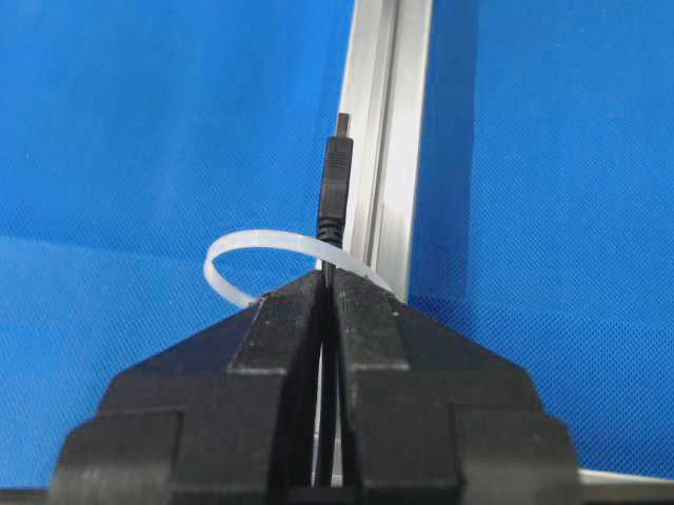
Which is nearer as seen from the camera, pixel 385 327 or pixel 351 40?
pixel 385 327

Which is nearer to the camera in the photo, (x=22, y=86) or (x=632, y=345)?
(x=632, y=345)

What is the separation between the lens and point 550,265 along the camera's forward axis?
24.4cm

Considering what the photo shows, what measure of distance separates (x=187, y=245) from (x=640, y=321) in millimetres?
160

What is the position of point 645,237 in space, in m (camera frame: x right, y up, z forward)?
(0.113, 0.009, 0.249)

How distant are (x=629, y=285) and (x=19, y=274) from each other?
8.42 inches

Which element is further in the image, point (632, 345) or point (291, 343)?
point (632, 345)

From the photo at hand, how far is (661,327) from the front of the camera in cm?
23.3

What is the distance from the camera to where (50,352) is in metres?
0.23

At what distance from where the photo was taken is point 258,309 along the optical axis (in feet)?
0.39

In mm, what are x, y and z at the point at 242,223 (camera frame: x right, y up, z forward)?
(-33, 14, 250)

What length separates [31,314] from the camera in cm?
23.3

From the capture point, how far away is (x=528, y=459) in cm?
6.8

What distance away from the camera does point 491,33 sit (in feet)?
0.95

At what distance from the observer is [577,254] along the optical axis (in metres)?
0.25

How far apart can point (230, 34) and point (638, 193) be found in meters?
0.18

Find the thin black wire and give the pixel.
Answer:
[335,189]

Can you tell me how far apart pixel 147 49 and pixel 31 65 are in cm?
4.8
